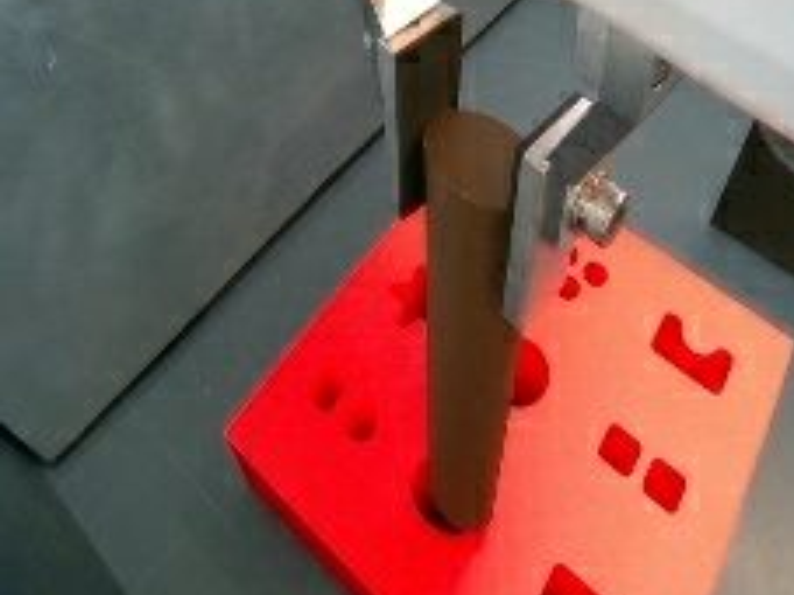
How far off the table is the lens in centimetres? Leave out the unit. 30.2
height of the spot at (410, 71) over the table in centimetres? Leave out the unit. 22.2
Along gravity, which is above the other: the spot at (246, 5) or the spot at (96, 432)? spot at (246, 5)
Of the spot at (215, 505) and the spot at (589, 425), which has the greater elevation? spot at (589, 425)
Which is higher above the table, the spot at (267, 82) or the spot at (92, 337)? spot at (267, 82)
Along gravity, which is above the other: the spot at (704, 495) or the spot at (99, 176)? spot at (99, 176)
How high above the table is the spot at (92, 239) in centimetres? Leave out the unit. 5.6
